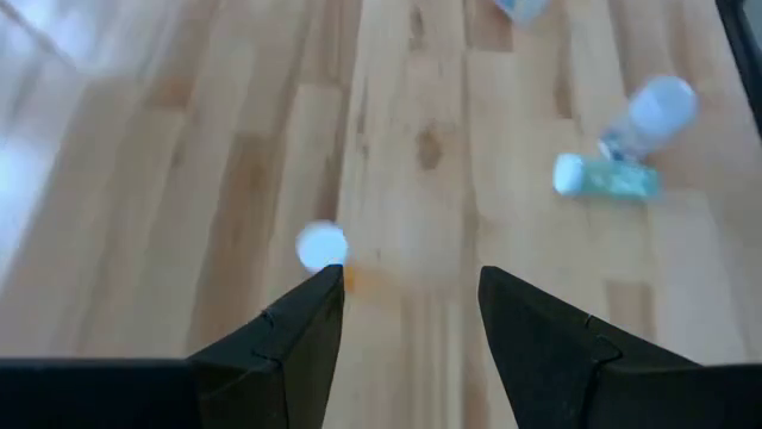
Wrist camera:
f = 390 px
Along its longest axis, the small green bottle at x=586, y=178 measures three inches.
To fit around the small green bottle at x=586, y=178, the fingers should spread one inch.
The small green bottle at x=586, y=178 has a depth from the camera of ten inches.
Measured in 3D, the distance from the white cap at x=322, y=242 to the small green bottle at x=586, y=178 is seven inches.
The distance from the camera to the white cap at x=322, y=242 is eight inches.
